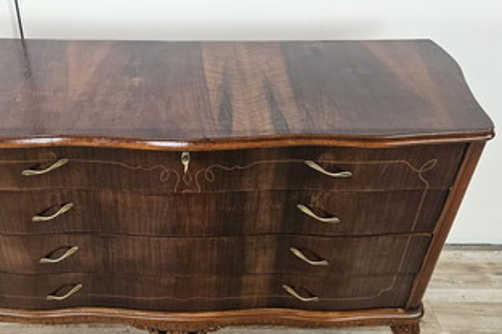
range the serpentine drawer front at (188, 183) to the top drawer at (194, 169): 4 centimeters.
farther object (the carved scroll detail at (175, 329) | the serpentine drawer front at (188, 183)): The carved scroll detail.
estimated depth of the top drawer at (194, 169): 155 centimeters.
